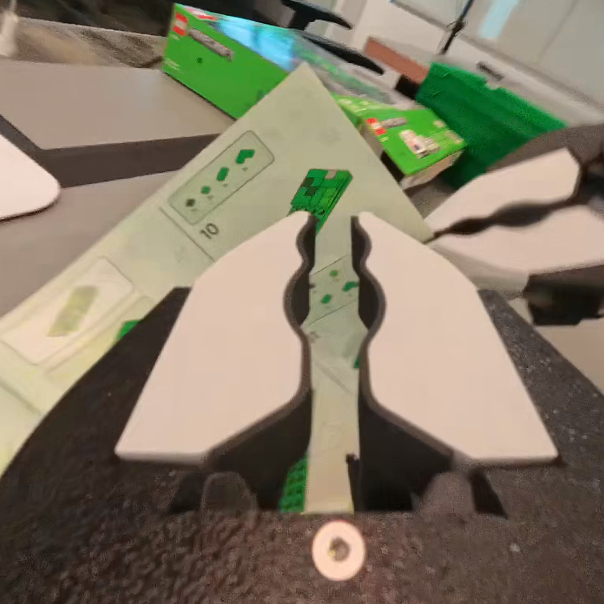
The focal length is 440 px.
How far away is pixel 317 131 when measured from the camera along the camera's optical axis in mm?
156

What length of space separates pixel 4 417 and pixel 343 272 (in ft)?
0.436

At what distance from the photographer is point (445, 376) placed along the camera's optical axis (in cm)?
7.6

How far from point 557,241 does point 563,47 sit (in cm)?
423.1

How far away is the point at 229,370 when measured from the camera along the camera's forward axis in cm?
7.9

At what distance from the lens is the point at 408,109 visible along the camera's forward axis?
0.499 metres

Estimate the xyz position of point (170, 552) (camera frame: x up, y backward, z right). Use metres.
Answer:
(-0.027, -0.055, -0.014)

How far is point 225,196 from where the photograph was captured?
18.7cm

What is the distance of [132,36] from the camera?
8.534 ft

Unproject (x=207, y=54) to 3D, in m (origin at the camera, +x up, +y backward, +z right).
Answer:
(0.278, -0.459, -0.104)

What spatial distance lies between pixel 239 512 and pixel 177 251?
0.165m

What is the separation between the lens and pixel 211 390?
0.251 feet

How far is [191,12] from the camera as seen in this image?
0.453 metres

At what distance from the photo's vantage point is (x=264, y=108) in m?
0.159

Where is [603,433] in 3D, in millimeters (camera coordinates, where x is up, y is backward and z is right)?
(-19, -67, 46)
